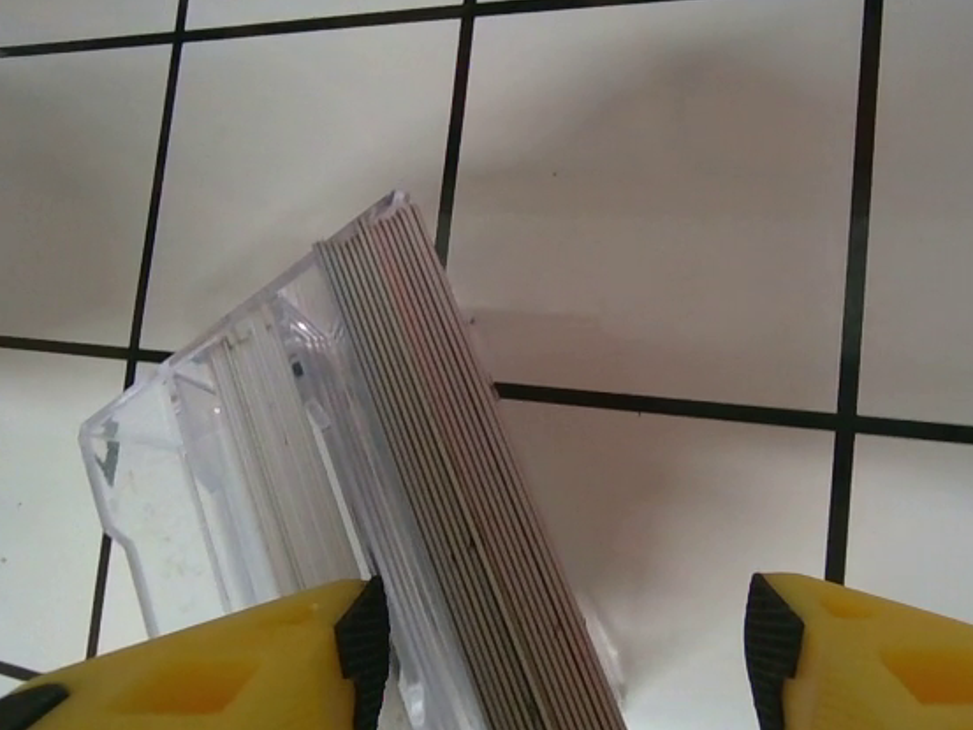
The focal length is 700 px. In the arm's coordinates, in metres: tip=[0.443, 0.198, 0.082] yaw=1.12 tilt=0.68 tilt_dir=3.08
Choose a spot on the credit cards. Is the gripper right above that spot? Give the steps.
Credit cards: at (463, 509)
Where the gripper would land: (565, 613)
Error right in the picture ≈ -0.010 m
Error up in the picture ≈ 0.014 m
Picture right, in the arm's axes = (cos(yaw), sin(yaw)) = (cos(1.12), sin(1.12)) = (0.436, 0.900)
Picture up, in the arm's axes = (-sin(yaw), cos(yaw)) = (-0.900, 0.436)
Move = error right × picture right + error up × picture up = -0.010 × (0.436, 0.900) + 0.014 × (-0.900, 0.436) = (-0.017, -0.003) m
New position = tip + move = (0.443, 0.198) + (-0.017, -0.003) = (0.426, 0.195) m
Length of the move = √((-0.017)² + (-0.003)²) = 0.017 m
Lined up (within 0.02 m)? 0.017 < 0.02, so yes
